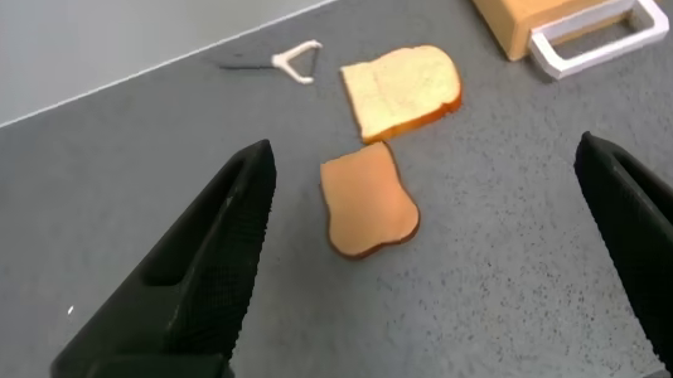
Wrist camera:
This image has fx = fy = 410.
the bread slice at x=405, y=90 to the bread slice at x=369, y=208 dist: 15 centimeters
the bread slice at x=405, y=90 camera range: 48 centimeters
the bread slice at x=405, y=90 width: 13 centimeters
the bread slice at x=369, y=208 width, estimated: 8 centimeters
